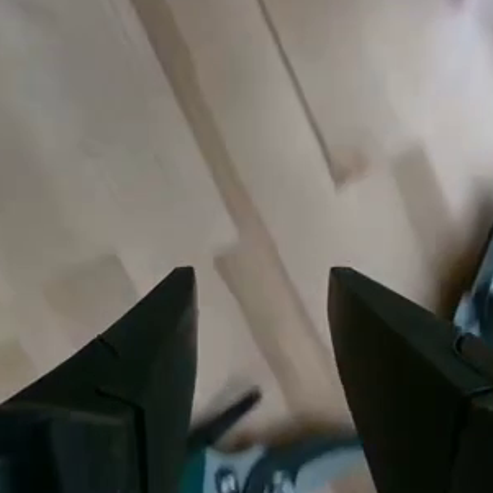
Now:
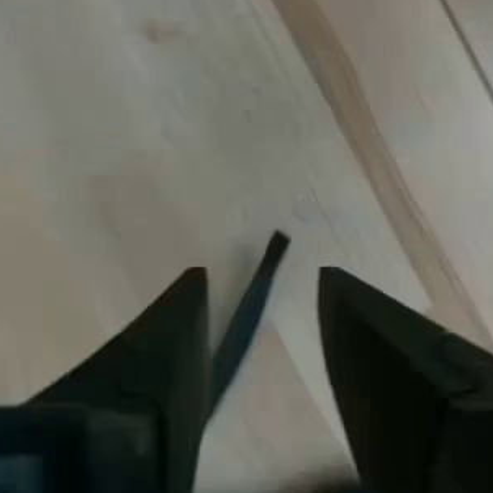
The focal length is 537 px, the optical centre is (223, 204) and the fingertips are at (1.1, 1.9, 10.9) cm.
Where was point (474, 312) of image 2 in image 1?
[274, 250]
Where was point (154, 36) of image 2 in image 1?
[22, 11]
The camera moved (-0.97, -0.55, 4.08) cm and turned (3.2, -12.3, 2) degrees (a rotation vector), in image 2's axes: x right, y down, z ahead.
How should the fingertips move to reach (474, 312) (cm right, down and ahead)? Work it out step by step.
In image 1: (274, 250)
Lens distortion: small
With the camera's turn undone = (274, 250) rotated by (-3.2, 12.3, -2) degrees = (398, 279)
Parallax in x = 398 − 474 = -76 px
Pixels from centre = 398 − 223 = 175 px
Depth = (focal length × move right − pixels from centre × move ahead) ÷ parallax = (537 × (-0.97) − 175 × 4.08) ÷ (-76) = (-520.89 − 714) ÷ (-76) = -1234.89 ÷ (-76) = 16.2 cm
Right of the camera = (x − centre x) × depth ÷ focal length = (474 − 223) × 16.2 ÷ 537 = 7.6 cm
Down from the camera = (y − centre y) × depth ÷ focal length = (312 − 204) × 16.2 ÷ 537 = 3.3 cm
Offset = (right, down, depth) − fingertips = (7.6, 3.3, 16.2) − (1.1, 1.9, 10.9) = (6.5, 1.4, 5.3) cm
Would closing now pinch that exact spot? no
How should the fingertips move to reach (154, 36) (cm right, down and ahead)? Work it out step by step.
In image 1: (22, 11)
Lens distortion: small, but the parallax is too slight for a reliable depth
Depth ≈ 14.9 cm
Right of the camera = (x − centre x) × depth ÷ focal length = (154 − 223) × 14.9 ÷ 537 = -1.9 cm
Down from the camera = (y − centre y) × depth ÷ focal length = (36 − 204) × 14.9 ÷ 537 = -4.7 cm
Offset = (right, down, depth) − fingertips = (-1.9, -4.7, 14.9) − (1.1, 1.9, 10.9) = (-3.0, -6.6, 4.0) cm
Would closing now pinch that exact spot? no
